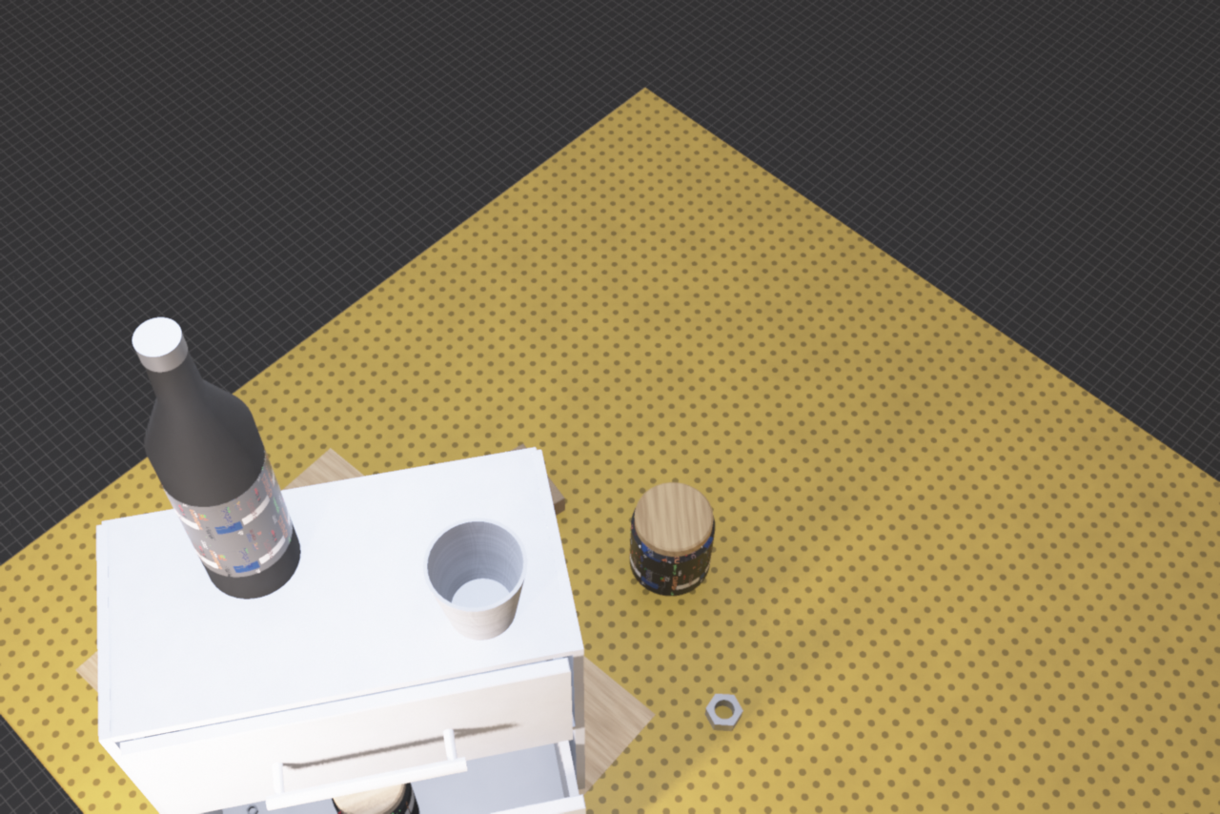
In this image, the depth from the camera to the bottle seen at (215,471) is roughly 0.96 meters.
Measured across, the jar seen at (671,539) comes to 0.08 meters.
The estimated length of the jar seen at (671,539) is 0.12 meters.
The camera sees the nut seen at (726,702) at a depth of 1.42 meters.
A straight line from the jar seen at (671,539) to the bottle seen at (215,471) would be 0.57 meters long.
